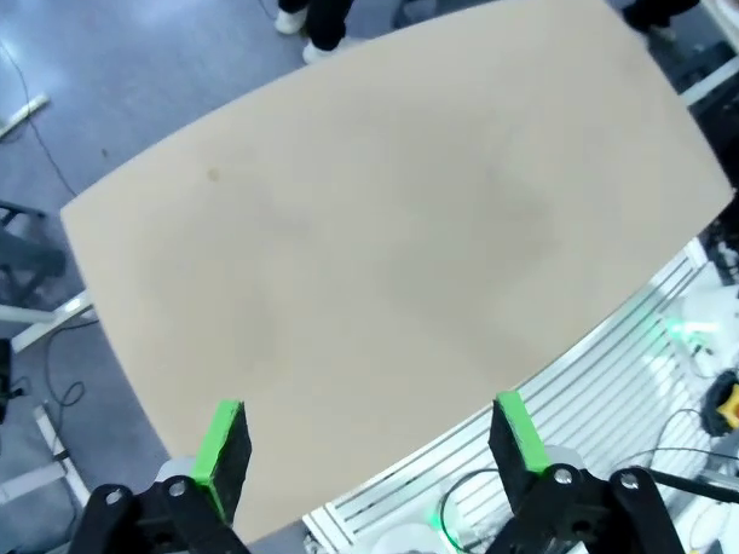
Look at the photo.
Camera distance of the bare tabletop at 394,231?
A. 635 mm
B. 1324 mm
A.
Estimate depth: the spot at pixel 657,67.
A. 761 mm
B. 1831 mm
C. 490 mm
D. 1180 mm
A.
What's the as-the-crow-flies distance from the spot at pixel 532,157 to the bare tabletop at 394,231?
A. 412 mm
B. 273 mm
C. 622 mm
B.
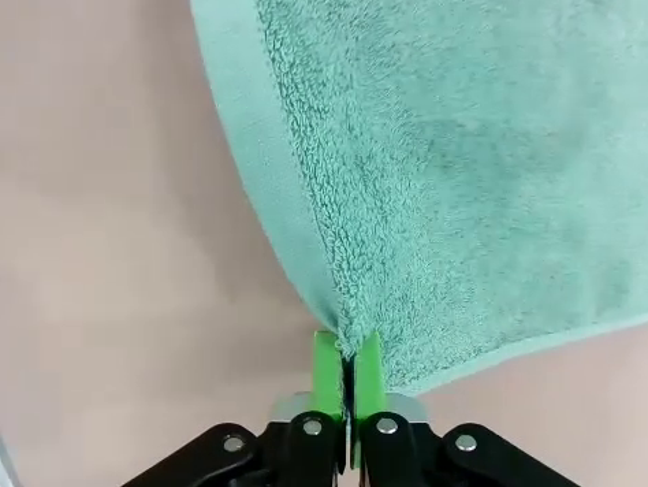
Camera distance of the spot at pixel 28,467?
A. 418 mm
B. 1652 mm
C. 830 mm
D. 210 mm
D.
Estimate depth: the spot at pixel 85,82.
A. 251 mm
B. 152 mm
B.
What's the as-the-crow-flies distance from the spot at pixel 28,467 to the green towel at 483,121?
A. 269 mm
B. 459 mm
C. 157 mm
A.
